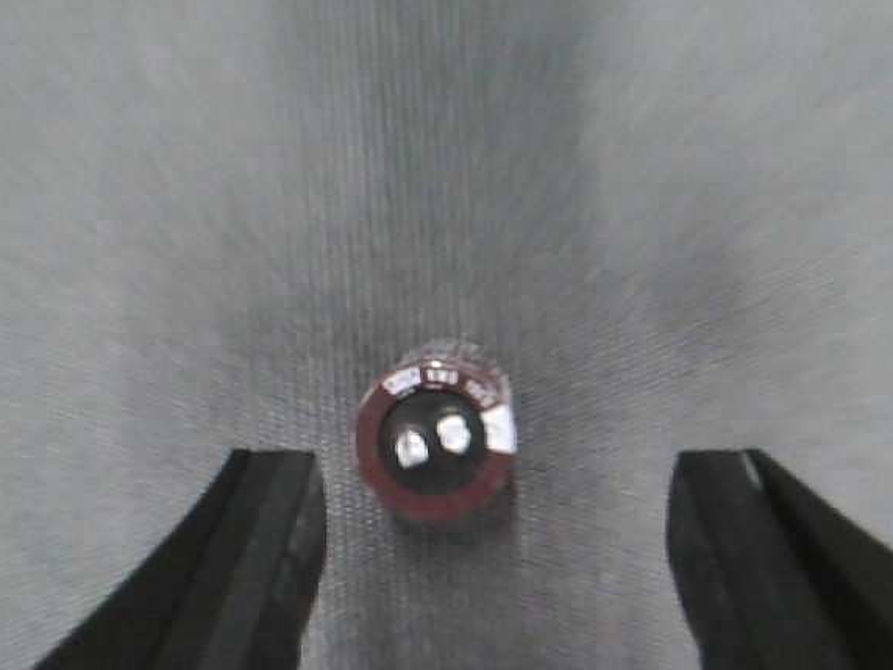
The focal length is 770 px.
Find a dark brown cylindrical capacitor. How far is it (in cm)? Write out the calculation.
Location: (436, 438)
Edges: (387, 373), (492, 495)
Span in pixels = sqrt((492 - 387)**2 + (495 - 373)**2) = 161 px
True span ~ 3.2 cm
Depth = focal length * true span / span in pixels = 770 * 3.2 / 161 = 15.3 cm
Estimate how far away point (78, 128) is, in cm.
18.5
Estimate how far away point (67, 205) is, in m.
0.186
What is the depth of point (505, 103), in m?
0.187
